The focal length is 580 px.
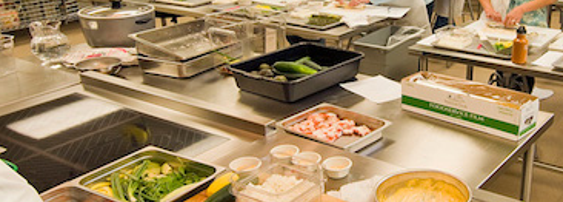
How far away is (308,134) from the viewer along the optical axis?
1.93 m

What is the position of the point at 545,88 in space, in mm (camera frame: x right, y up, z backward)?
(2152, 97, -4438)

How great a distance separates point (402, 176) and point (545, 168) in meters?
1.94

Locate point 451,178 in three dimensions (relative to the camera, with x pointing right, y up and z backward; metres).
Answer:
(0.45, -0.21, -1.49)

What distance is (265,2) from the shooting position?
13.7 feet

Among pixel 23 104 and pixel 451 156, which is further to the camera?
pixel 23 104

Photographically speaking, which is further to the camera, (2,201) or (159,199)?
(159,199)

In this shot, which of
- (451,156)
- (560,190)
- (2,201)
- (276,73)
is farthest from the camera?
(560,190)

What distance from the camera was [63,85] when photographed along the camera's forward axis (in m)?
2.56

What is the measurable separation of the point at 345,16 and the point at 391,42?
50cm

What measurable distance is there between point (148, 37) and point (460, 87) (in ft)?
4.78

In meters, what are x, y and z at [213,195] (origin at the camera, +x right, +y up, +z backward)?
(-0.16, -0.23, -1.51)

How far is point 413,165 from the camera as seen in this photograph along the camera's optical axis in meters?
1.75

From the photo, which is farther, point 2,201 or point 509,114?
point 509,114

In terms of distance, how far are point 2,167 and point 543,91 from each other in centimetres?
383

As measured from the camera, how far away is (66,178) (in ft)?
5.80

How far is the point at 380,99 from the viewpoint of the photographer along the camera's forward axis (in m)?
2.23

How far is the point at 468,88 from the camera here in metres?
2.05

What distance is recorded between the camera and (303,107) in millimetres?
2201

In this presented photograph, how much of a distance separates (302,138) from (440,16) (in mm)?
3358

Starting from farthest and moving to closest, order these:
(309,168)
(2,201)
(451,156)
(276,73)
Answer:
1. (276,73)
2. (451,156)
3. (309,168)
4. (2,201)

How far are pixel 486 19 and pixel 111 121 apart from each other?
230 cm

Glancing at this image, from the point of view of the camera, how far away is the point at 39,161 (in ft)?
6.24
